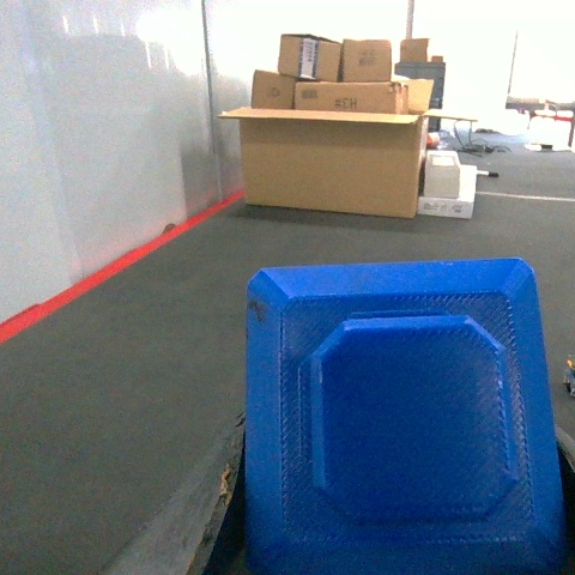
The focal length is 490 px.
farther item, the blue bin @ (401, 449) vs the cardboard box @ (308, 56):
cardboard box
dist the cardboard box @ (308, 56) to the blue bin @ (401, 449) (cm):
129.6
